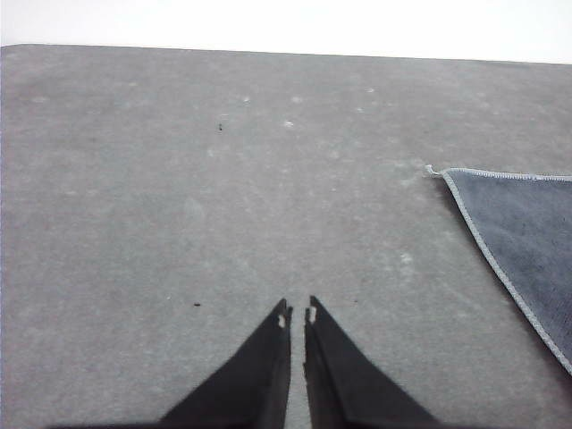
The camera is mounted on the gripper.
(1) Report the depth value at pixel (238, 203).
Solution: 342 mm.
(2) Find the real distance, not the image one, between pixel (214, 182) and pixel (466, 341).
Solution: 237 mm.
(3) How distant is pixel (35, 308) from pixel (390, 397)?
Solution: 242 mm.
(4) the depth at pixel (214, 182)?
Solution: 364 mm.
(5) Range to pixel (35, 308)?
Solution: 243 mm.
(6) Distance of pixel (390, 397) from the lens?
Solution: 75 mm.
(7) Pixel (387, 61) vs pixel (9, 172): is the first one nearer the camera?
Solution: No.
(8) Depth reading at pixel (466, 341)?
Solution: 248 mm.
